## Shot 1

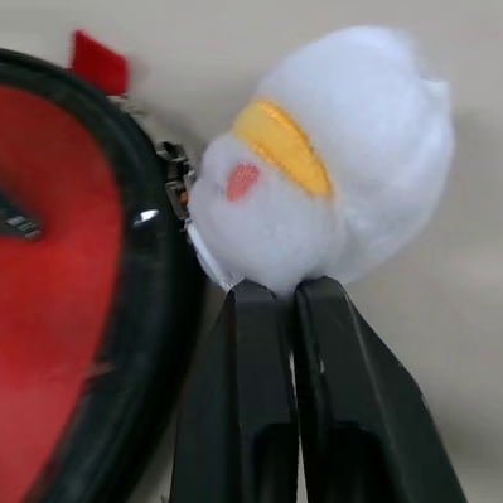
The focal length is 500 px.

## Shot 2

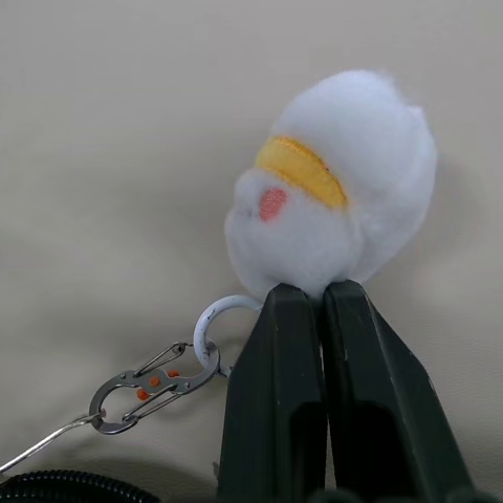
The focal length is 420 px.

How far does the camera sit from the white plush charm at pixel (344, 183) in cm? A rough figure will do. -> 9
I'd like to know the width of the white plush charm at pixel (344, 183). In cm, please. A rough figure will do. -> 4
